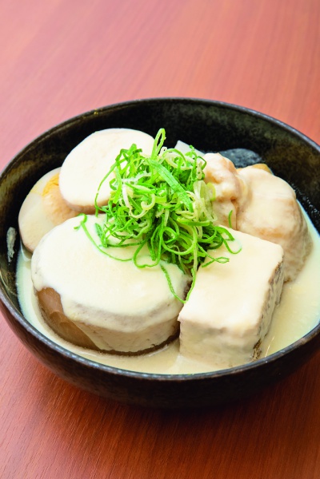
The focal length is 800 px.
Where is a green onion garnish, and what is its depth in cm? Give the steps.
Pixel: (162, 210)
Edges: (122, 149), (200, 264)
Size in the image = sqrt((200 - 122)^2 + (264 - 149)^2) = 139 px
Physical size ≈ 5.4 cm
Distance from the camera = focal length * physical size / size in the image = 800 * 5.4 / 139 = 31.1 cm
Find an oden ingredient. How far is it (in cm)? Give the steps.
Pixel: (103, 293)
Edges: (33, 255), (177, 333)
Size in the image = sqrt((177 - 33)^2 + (333 - 255)^2) = 164 px
Physical size ≈ 6.1 cm
Distance from the camera = focal length * physical size / size in the image = 800 * 6.1 / 164 = 29.8 cm
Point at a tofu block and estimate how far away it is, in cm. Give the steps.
Pixel: (233, 303)
Edges: (202, 361), (265, 241)
Size in the image = sqrt((265 - 202)^2 + (361 - 241)^2) = 136 px
Physical size ≈ 5.0 cm
Distance from the camera = focal length * physical size / size in the image = 800 * 5.0 / 136 = 29.4 cm
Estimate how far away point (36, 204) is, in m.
0.346
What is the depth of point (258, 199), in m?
0.333
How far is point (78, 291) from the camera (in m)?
0.296
